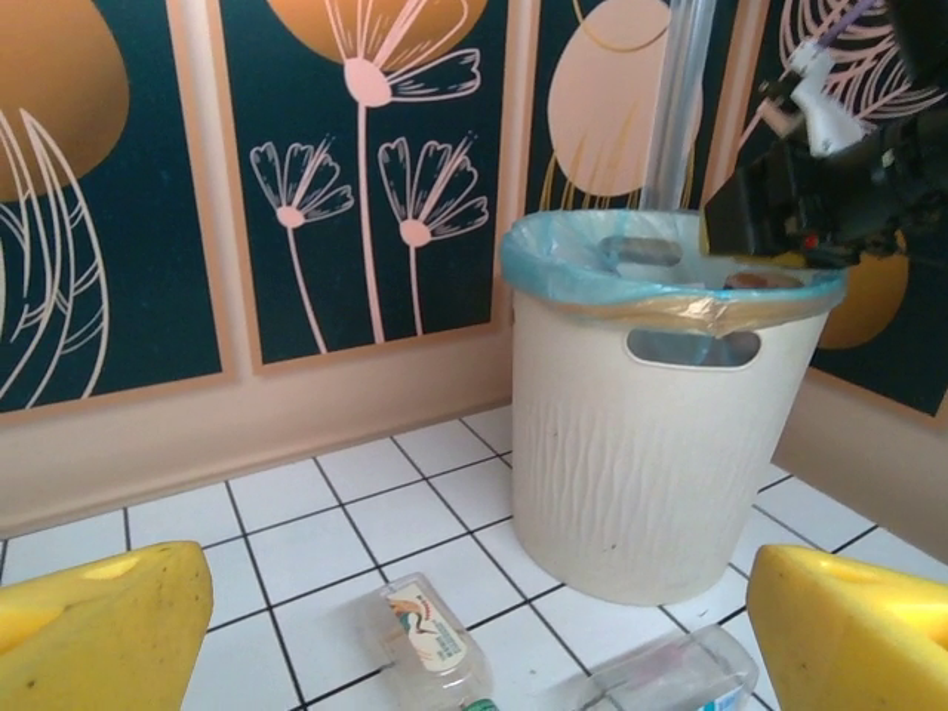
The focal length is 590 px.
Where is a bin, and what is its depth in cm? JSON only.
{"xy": [656, 378], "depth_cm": 40.3}
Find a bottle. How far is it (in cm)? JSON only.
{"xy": [436, 667], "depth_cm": 39.0}
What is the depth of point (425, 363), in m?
0.780
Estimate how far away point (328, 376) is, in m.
0.713
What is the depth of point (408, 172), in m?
0.666
